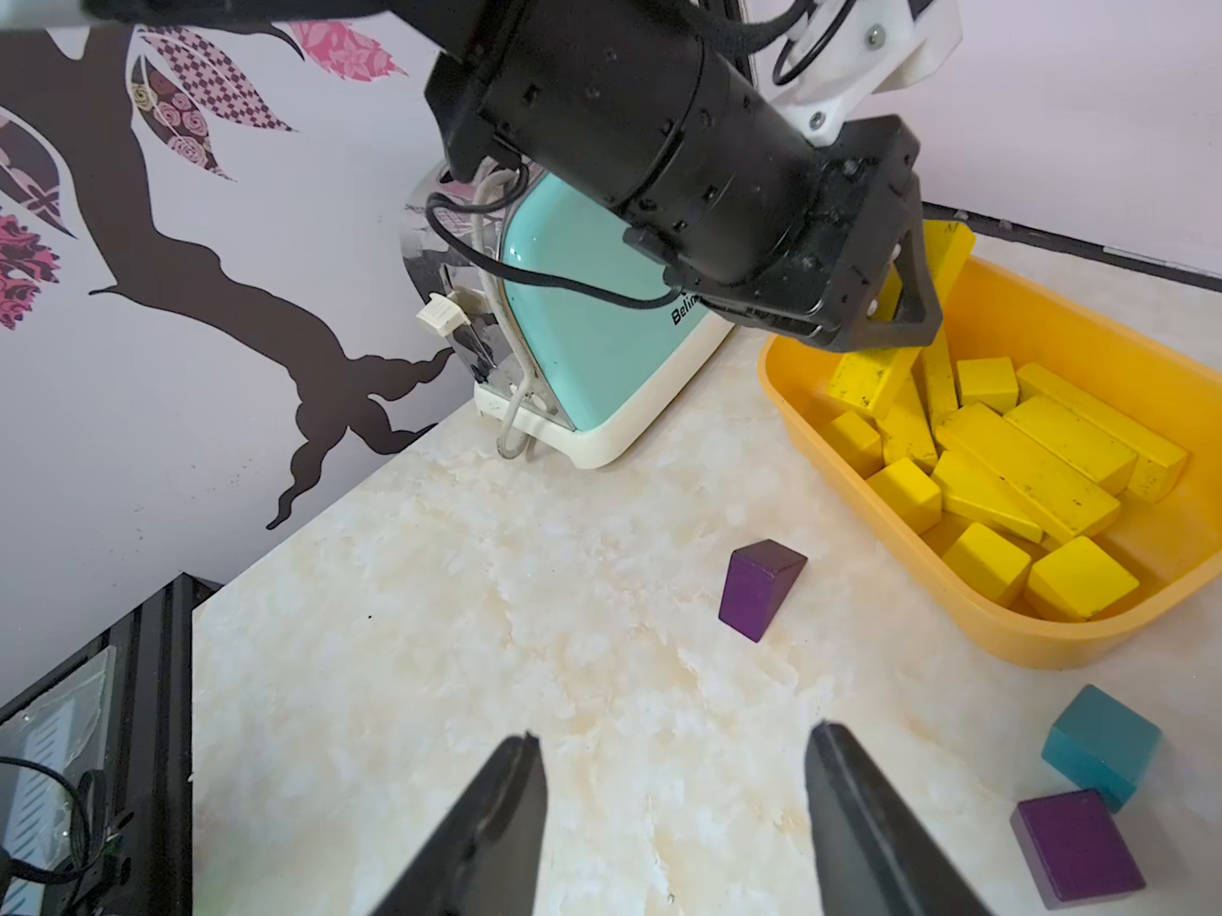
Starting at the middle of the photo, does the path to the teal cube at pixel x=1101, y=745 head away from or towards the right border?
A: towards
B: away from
A
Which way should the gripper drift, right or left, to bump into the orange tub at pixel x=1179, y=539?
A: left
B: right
B
